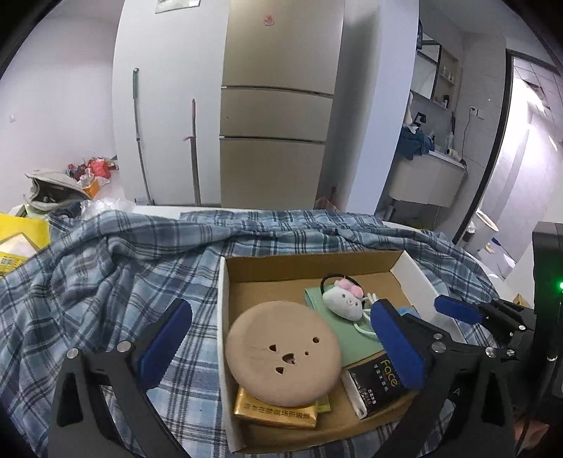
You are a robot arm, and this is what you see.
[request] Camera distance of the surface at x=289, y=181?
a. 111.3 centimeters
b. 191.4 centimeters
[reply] a
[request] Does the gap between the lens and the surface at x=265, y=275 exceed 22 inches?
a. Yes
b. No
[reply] b
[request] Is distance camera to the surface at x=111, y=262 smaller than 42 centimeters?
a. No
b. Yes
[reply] b
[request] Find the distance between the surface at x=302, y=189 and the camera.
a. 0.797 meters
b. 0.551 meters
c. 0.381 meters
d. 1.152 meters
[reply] d
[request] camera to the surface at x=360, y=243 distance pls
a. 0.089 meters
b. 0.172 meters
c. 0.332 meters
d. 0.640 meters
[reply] c
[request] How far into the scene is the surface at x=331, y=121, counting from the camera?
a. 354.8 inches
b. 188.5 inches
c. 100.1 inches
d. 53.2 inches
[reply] d
